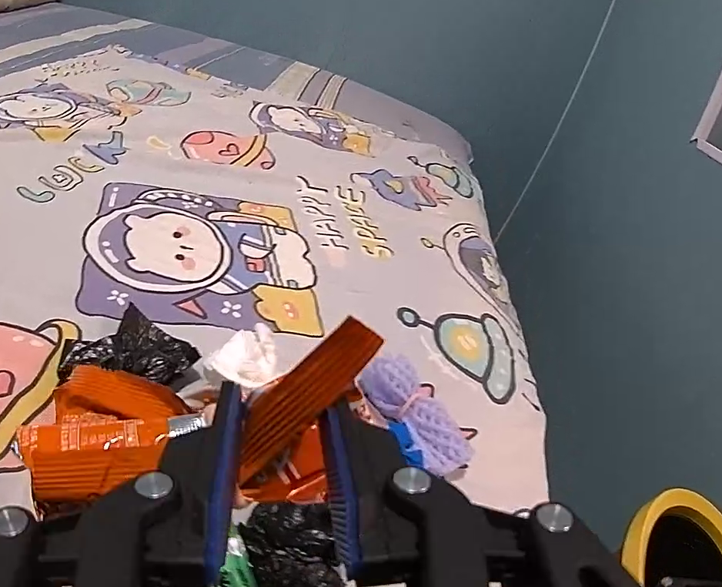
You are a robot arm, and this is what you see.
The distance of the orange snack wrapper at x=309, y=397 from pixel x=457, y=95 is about 168.5 cm.
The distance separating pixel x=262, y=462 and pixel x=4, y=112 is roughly 79.2 cm.
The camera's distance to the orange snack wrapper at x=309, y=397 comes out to 11.3 cm.
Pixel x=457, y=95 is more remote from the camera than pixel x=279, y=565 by 134.9 cm.
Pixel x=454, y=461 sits 38.1 cm from the camera.
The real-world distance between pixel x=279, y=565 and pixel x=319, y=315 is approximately 29.3 cm.
